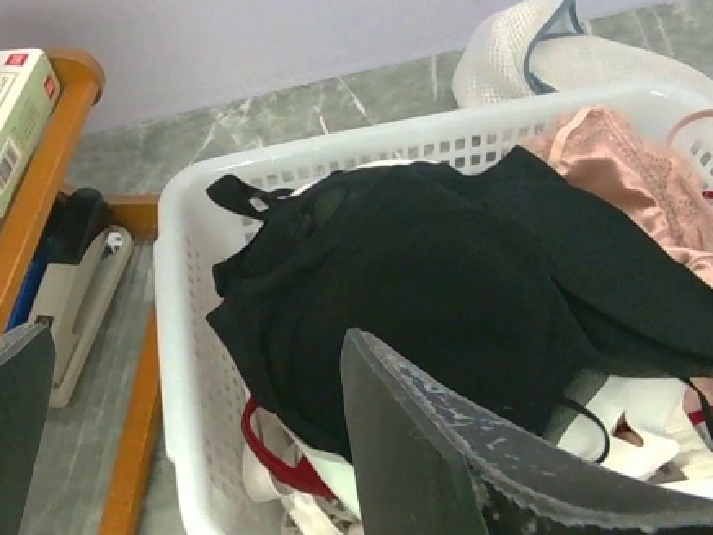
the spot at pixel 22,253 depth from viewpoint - 0.336 metres.
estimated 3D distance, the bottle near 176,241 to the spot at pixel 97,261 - No bottle in this image.
